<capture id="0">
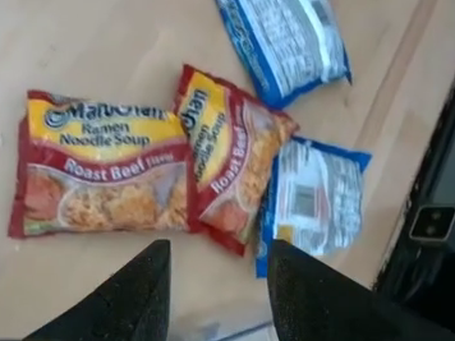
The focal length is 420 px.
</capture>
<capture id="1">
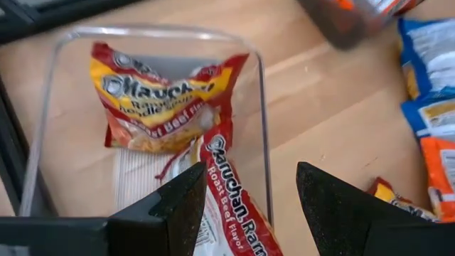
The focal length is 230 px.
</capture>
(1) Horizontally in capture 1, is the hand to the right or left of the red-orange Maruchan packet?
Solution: left
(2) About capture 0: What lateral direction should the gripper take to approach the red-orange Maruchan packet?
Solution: left
